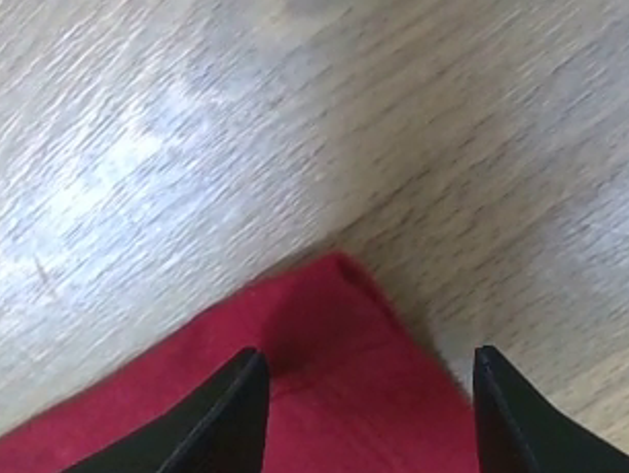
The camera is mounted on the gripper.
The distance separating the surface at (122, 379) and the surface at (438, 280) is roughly 68 millimetres.
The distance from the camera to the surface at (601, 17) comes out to 132 millimetres.
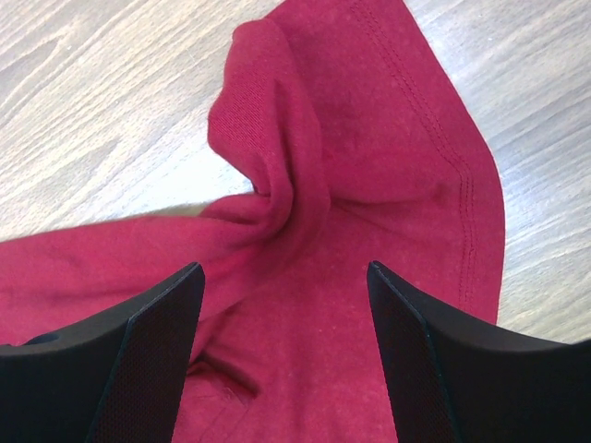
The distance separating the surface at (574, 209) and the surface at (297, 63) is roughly 182 millimetres.
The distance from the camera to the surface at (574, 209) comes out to 207 millimetres.
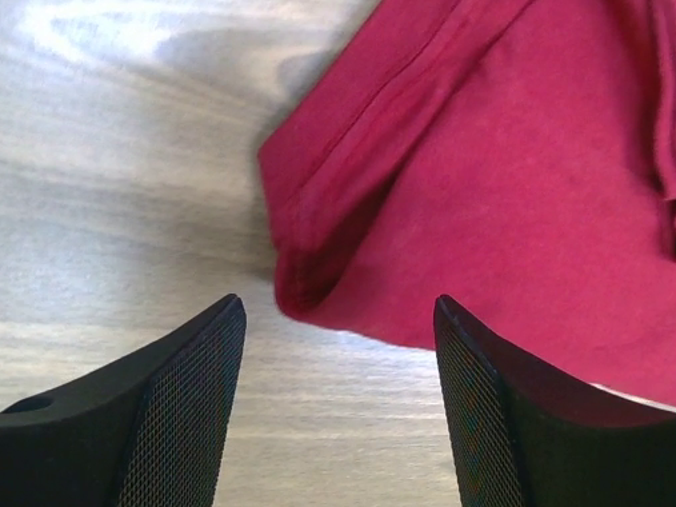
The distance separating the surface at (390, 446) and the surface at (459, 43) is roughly 156 millimetres.
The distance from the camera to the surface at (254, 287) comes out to 182 millimetres.
